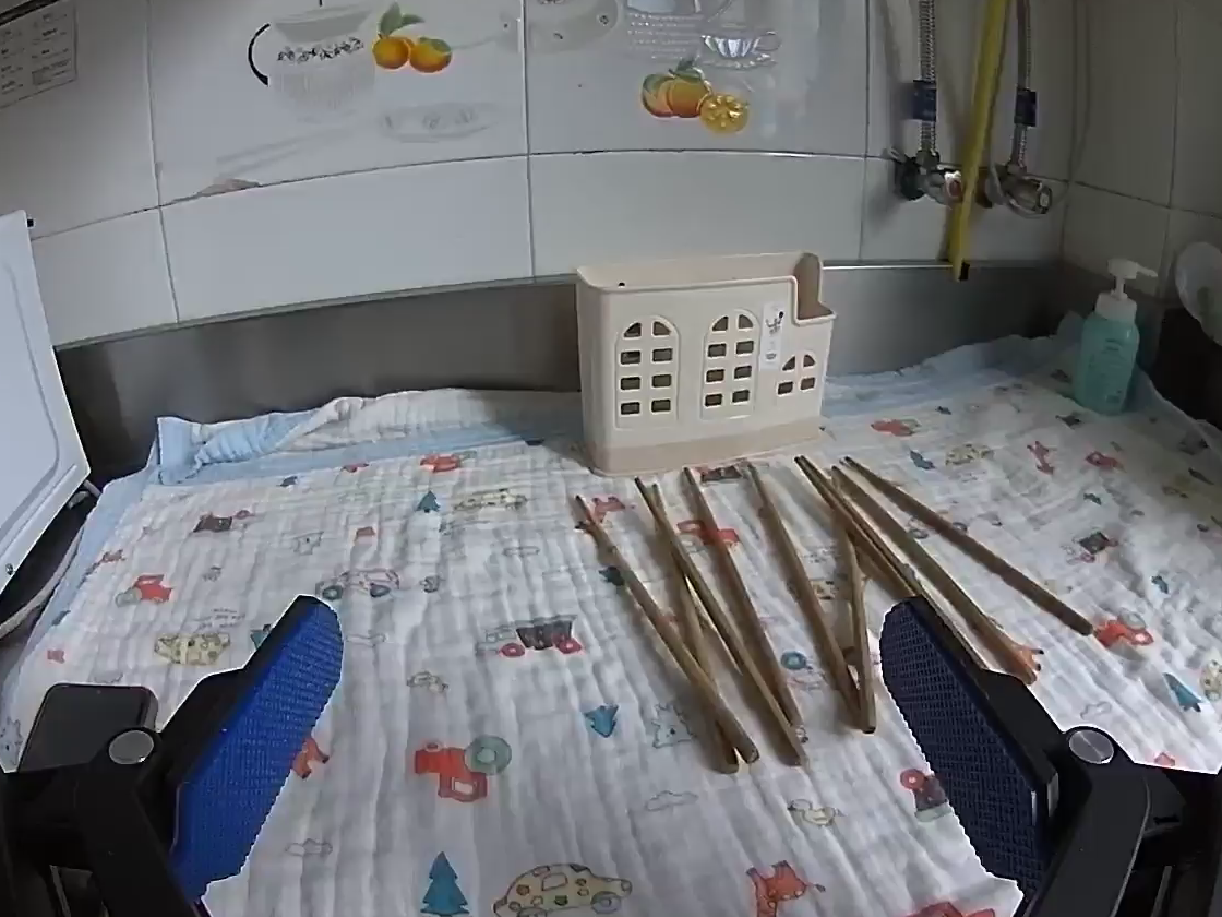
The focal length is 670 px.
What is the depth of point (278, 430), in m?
0.520
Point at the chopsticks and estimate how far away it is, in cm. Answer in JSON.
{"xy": [805, 592], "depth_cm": 36.0}
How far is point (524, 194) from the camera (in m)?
0.547
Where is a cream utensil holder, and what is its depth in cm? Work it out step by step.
Pixel: (703, 380)
Opposite edges: (701, 261), (714, 462)
Size in the image = √((714 − 701)² + (462 − 261)²) = 201 px
Physical size ≈ 15.3 cm
Depth = focal length × physical size ÷ size in the image = 670 × 15.3 ÷ 201 = 51.0 cm
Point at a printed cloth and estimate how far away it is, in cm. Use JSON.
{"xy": [495, 800], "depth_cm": 24.6}
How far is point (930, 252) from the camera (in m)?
0.661
